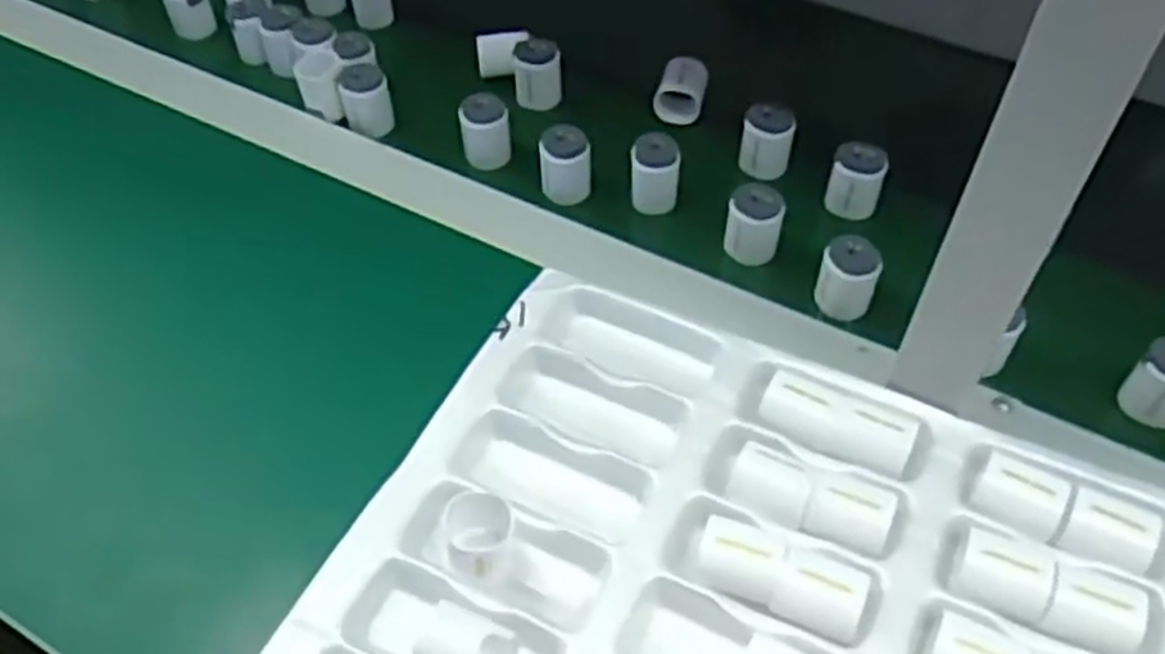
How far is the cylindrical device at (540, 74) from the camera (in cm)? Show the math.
Endpoints: (535, 37), (539, 111)
True size ≈ 5.0 cm
Apparent size = sqrt((539 - 535)^2 + (111 - 37)^2) = 74 px
Focal length ≈ 970 px
Distance from the camera = focal length * true size / apparent size = 970 * 5.0 / 74 = 65.5 cm
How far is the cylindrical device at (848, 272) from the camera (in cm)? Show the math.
Endpoints: (861, 236), (833, 319)
True size ≈ 4.9 cm
Apparent size = sqrt((861 - 833)^2 + (319 - 236)^2) = 88 px
Distance from the camera = focal length * true size / apparent size = 970 * 4.9 / 88 = 54.0 cm
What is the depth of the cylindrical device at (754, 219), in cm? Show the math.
Endpoints: (754, 182), (754, 266)
True size ≈ 4.9 cm
Apparent size = 266 - 182 = 84 px
Distance from the camera = focal length * true size / apparent size = 970 * 4.9 / 84 = 56.6 cm
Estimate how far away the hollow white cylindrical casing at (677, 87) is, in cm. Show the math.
Endpoints: (689, 56), (671, 125)
True size ≈ 4.7 cm
Apparent size = sqrt((689 - 671)^2 + (125 - 56)^2) = 71 px
Distance from the camera = focal length * true size / apparent size = 970 * 4.7 / 71 = 64.2 cm
